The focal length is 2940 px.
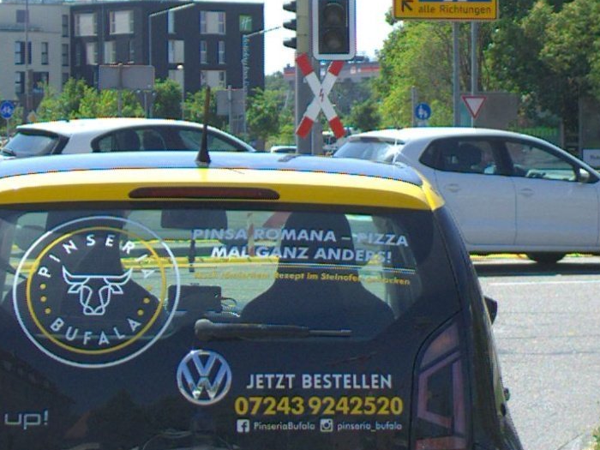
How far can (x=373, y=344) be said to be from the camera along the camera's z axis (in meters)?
6.62

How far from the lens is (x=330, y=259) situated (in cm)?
666

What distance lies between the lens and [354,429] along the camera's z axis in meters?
6.54

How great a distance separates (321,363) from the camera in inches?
259

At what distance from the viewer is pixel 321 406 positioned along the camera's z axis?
6576 mm

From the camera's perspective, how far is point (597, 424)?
16069 mm

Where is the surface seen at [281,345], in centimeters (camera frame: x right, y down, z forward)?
(-5, 29, 706)

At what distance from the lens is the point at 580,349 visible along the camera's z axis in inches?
822

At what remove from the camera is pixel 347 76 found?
4331cm

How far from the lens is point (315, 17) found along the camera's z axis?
142ft
